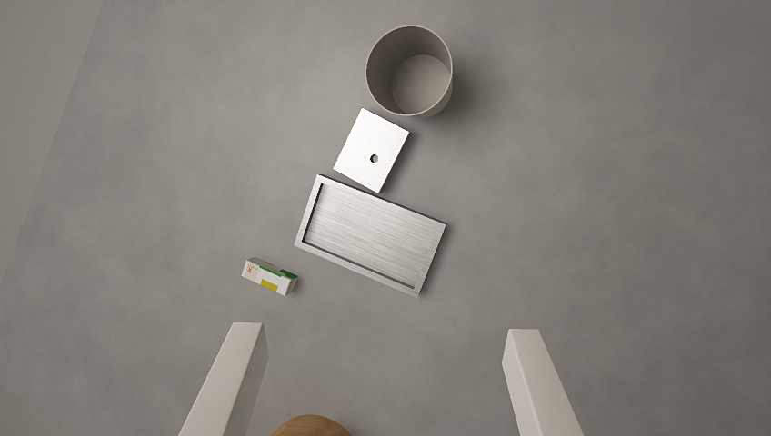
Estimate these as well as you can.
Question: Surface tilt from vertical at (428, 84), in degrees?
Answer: 90 deg

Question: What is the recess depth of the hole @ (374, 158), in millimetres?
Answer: 11 mm

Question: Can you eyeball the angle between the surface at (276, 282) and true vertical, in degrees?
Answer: 90 deg

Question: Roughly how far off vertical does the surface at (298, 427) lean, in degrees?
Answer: 2 deg

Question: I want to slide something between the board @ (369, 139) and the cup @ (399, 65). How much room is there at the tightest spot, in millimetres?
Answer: 12 mm

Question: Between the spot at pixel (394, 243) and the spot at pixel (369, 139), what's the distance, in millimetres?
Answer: 106 mm

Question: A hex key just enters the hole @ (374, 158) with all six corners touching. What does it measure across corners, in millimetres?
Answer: 9 mm

